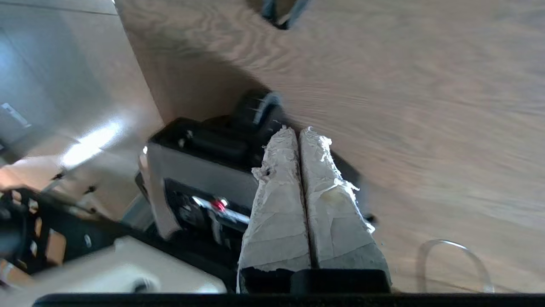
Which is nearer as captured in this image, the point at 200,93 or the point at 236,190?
the point at 236,190

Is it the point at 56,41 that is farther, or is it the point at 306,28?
the point at 56,41

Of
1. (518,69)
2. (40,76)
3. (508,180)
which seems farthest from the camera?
(40,76)

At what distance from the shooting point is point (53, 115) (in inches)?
47.19

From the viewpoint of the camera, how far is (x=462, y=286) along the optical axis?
0.78 meters

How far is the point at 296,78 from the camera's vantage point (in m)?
0.56

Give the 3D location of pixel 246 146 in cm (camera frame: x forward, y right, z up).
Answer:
(44.3, -4.2, 1.5)

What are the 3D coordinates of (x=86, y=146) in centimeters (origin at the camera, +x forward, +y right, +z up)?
(126.7, -86.1, 4.5)

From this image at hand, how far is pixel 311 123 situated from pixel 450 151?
27.7 cm

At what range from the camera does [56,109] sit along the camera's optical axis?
3.759ft

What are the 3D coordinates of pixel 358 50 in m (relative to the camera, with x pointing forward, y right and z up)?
(0.472, 0.148, 0.180)

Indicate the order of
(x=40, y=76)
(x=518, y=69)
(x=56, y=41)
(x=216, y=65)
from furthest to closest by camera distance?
(x=40, y=76), (x=56, y=41), (x=216, y=65), (x=518, y=69)

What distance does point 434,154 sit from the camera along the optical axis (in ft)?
1.77

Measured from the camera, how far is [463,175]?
53.9 centimetres

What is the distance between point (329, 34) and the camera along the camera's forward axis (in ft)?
1.56

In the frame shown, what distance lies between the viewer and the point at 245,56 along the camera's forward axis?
579 millimetres

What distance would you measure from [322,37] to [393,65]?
13.2 cm

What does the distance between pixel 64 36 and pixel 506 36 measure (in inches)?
40.47

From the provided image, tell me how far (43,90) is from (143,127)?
0.52 m

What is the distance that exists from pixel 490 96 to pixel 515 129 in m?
0.07

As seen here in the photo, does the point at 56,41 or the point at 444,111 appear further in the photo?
the point at 56,41

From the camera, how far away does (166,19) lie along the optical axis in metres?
0.60

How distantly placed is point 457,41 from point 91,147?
139.3 centimetres
